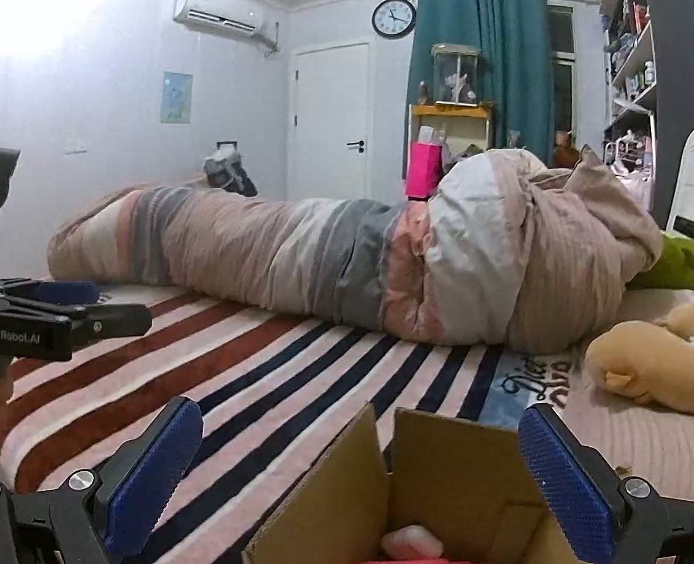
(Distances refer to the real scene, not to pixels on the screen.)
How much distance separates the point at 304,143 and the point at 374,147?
0.76 m

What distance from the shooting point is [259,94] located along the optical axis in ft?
10.51

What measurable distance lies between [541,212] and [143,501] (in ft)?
2.15

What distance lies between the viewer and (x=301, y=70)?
11.027 feet

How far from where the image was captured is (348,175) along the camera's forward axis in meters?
3.44

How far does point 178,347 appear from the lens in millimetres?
662

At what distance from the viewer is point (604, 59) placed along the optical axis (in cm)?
195.7

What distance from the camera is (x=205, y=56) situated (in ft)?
8.41

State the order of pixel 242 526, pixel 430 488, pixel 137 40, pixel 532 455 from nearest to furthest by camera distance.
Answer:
pixel 532 455
pixel 430 488
pixel 242 526
pixel 137 40

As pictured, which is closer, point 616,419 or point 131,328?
point 131,328

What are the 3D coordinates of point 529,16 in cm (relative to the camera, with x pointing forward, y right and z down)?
(217.1, 140.6, -210.6)

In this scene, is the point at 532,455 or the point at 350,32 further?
the point at 350,32

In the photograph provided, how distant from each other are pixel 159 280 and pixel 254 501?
761 mm

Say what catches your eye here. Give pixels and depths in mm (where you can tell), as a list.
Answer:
- tan plush toy (686,362)
- open cardboard box (456,482): 243 mm
- pink pillow (683,460)
- pale pink rounded case (411,543): 255 mm

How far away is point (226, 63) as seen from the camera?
9.114 ft

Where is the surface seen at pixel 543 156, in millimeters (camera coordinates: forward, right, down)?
(2454, 1463, -953)

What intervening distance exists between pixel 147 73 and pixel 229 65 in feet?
2.81

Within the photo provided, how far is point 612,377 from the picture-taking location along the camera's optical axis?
37.4 centimetres
